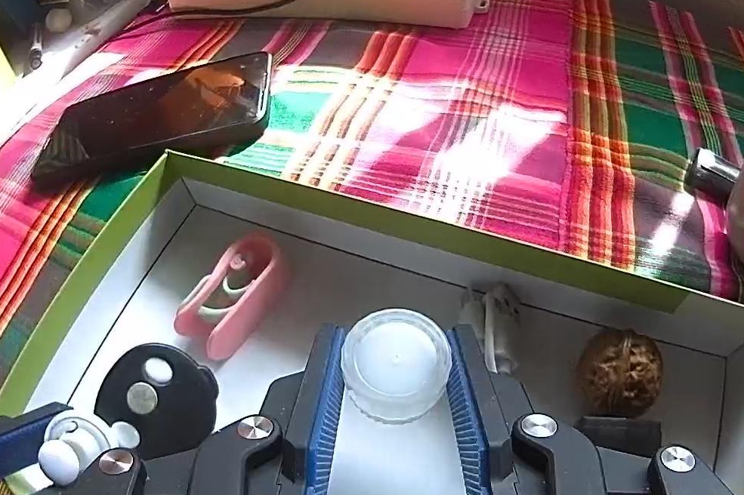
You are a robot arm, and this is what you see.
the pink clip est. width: 2.5 centimeters
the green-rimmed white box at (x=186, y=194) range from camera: 19.5 centimeters
